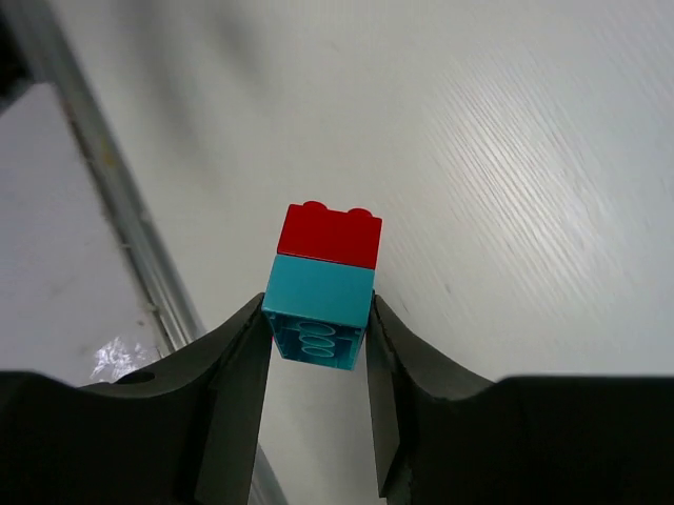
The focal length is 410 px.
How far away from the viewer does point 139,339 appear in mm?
366

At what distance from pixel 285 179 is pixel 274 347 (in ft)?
0.440

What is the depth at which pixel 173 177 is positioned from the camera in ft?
1.199

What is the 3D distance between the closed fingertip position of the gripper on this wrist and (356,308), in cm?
3.0

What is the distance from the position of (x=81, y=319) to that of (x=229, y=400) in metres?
0.375

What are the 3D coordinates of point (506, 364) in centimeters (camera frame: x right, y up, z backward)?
(11.3, -7.1, -27.5)

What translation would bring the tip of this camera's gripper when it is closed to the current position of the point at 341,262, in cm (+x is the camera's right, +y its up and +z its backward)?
(0.8, 1.5, 2.1)

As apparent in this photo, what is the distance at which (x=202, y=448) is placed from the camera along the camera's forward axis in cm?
7.0

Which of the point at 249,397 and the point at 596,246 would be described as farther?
the point at 596,246

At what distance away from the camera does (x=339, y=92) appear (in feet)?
1.049

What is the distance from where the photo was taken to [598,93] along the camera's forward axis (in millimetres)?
265

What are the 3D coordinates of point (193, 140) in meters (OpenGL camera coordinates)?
(-0.126, 0.104, -0.360)

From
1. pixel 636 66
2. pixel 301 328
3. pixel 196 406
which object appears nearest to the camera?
pixel 196 406

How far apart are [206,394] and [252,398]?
1.52 inches

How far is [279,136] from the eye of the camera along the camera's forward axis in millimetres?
334

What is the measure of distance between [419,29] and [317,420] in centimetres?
30.2

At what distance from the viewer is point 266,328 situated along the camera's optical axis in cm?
13.2

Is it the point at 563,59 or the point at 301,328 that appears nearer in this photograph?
the point at 301,328

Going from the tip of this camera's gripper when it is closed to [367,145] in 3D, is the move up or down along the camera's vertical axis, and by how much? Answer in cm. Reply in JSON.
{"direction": "up", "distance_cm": 10.2}

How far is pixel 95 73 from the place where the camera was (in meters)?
0.400

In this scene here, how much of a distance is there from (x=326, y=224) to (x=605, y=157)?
0.224m

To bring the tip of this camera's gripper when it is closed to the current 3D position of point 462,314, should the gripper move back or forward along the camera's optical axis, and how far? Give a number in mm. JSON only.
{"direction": "forward", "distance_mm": 135}

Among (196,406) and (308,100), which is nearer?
(196,406)

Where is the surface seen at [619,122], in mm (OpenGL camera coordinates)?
(180, 87, -260)

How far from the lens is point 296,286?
0.409ft

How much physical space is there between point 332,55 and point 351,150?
8.0 centimetres

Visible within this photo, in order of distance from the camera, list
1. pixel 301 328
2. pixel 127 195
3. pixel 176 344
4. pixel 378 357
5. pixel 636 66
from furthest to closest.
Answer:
pixel 127 195
pixel 176 344
pixel 636 66
pixel 301 328
pixel 378 357
